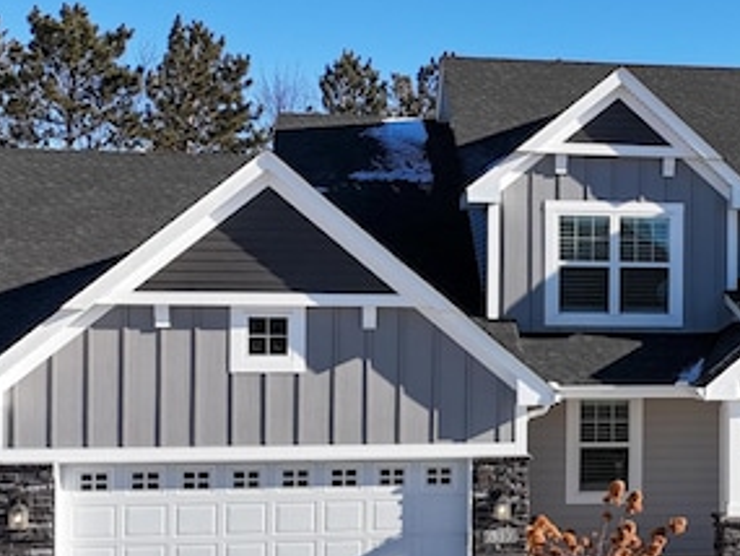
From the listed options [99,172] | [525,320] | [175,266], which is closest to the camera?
[175,266]

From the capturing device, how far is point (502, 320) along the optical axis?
13375mm

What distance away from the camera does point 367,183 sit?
16422 millimetres

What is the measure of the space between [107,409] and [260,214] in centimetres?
260

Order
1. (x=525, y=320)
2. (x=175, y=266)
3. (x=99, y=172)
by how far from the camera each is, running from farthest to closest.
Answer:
(x=99, y=172) → (x=525, y=320) → (x=175, y=266)

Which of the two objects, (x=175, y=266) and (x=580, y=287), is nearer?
(x=175, y=266)

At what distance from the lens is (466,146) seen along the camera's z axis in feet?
51.5

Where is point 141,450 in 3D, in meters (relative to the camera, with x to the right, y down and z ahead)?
(-2.40, 1.83, 10.99)

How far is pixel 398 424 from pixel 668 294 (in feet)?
15.4

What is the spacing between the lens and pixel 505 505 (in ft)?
36.9

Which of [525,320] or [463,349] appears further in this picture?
[525,320]

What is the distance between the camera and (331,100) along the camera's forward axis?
4042cm

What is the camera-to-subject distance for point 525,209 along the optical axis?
13583mm

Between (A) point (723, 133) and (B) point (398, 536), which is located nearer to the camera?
(B) point (398, 536)

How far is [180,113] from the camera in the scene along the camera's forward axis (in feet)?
116

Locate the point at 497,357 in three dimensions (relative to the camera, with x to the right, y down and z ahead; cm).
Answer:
(141, 87, 1113)

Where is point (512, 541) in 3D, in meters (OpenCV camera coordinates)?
(1.61, 2.95, 11.30)

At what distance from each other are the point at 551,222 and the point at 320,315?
4.08 meters

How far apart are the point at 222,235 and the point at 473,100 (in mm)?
6973

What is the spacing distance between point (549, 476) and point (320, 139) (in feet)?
23.1

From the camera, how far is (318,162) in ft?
55.0

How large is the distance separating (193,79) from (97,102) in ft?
10.6

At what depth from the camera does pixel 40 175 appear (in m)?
15.8
